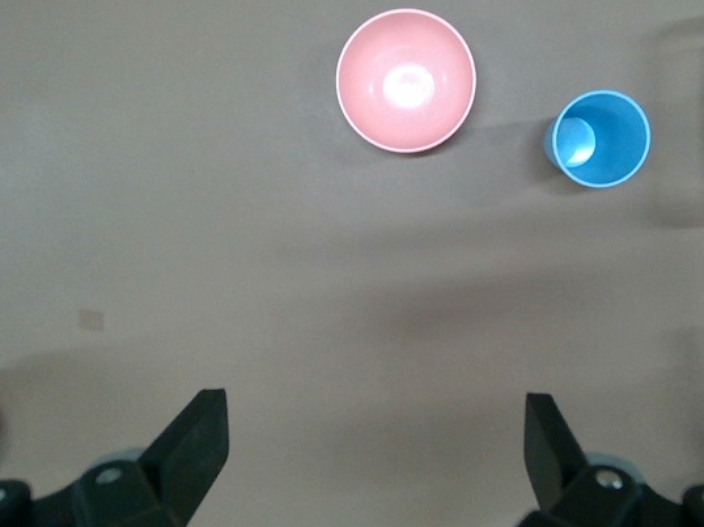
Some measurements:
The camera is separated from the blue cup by 0.528 meters.
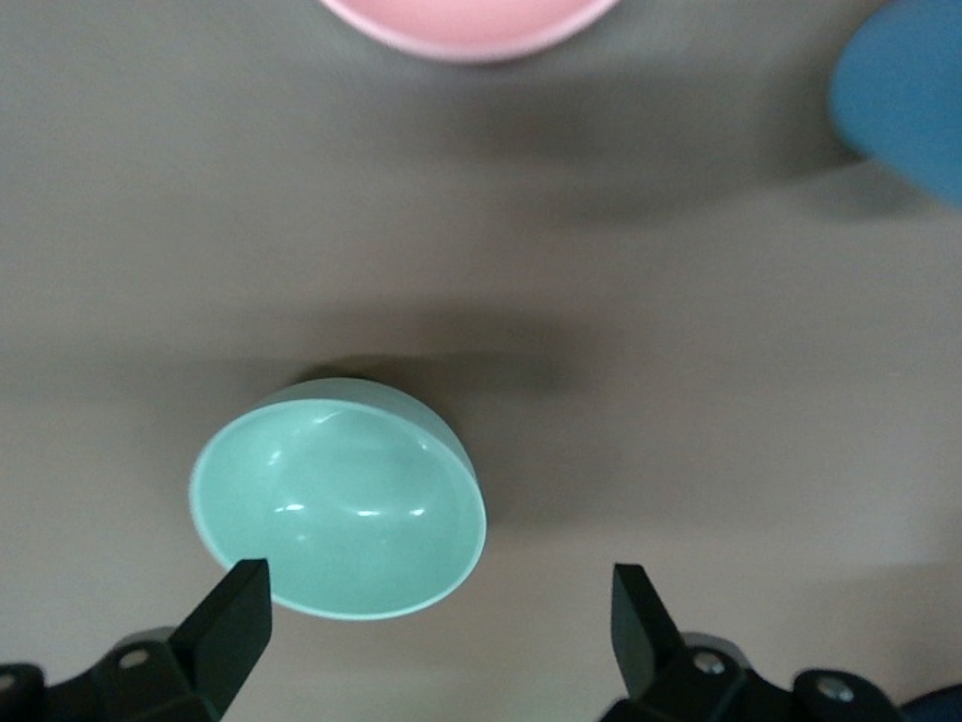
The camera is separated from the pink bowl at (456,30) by 0.195 meters.
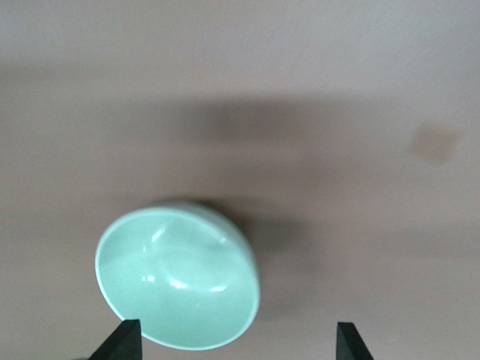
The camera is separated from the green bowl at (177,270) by 0.299 meters.
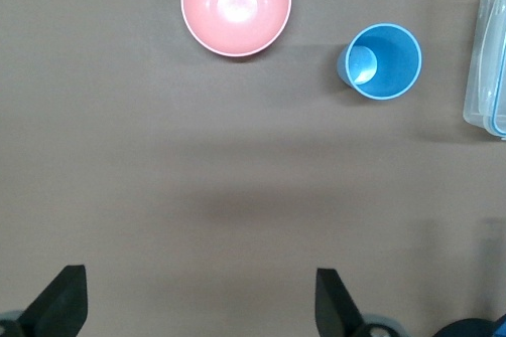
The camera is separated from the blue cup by 0.516 meters.
